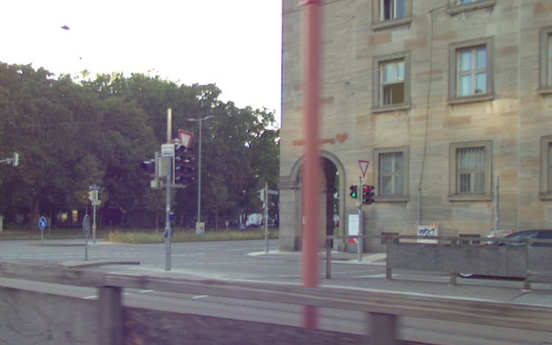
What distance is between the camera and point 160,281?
1467 cm

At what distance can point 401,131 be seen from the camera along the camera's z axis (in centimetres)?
2989

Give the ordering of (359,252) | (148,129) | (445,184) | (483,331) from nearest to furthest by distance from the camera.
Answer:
1. (483,331)
2. (359,252)
3. (445,184)
4. (148,129)

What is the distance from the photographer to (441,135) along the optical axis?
29.0m

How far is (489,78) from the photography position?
112 ft

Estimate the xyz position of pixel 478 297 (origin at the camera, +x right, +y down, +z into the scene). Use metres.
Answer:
(3.76, 2.35, 12.72)

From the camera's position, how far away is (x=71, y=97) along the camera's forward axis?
56.3 m

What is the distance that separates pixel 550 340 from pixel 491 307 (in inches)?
90.6

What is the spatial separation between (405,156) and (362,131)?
7.81 feet

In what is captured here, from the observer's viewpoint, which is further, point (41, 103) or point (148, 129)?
point (148, 129)

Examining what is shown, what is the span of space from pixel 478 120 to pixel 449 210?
12.5 feet

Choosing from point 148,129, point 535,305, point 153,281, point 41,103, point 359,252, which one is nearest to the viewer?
point 535,305

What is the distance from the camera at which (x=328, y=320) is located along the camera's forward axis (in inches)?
387

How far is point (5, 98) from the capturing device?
50.1 meters

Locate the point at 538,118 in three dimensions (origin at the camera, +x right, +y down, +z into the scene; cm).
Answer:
(1004, -201, 2715)

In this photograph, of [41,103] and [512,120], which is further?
[41,103]

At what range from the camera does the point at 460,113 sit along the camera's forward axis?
28637 mm

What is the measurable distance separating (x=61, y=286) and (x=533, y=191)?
20421mm

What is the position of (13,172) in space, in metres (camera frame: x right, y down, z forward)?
(-22.37, -0.14, 49.93)

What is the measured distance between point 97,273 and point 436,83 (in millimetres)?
18606

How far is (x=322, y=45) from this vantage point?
9.05ft

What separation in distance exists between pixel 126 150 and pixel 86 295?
5296cm
